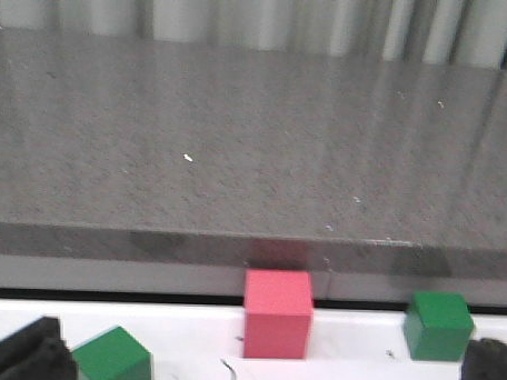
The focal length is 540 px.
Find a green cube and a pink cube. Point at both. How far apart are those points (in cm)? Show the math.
Green cube: pixel (113, 361), depth ≈ 42.8 cm
Pink cube: pixel (279, 295), depth ≈ 49.1 cm
Difference across the image ≈ 13.7 cm
Depth difference = 49.1 − 42.8 = 6.3 cm
Total distance = √(difference across the image² + depth difference²) = √(13.7² + 6.3²) = 15.1 cm
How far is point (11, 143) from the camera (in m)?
0.614
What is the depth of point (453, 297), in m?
0.526
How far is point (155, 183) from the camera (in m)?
0.569
